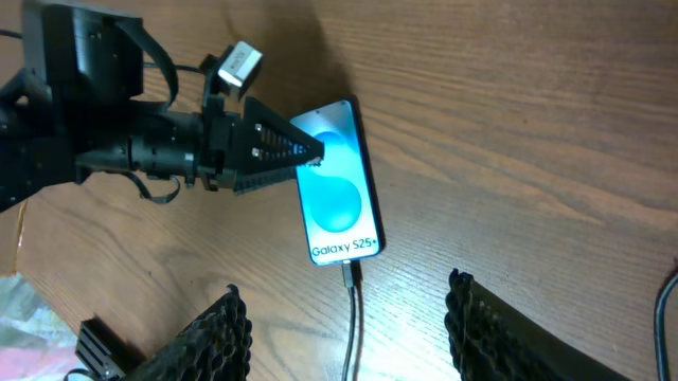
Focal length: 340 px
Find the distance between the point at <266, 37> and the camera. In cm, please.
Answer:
41.2 centimeters
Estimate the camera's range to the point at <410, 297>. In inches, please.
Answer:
12.2 inches
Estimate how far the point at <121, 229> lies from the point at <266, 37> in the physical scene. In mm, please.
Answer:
391 millimeters
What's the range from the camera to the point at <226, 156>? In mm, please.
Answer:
265 millimeters
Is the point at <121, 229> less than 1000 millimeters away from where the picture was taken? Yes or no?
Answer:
yes
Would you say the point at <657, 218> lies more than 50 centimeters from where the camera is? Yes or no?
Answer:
no
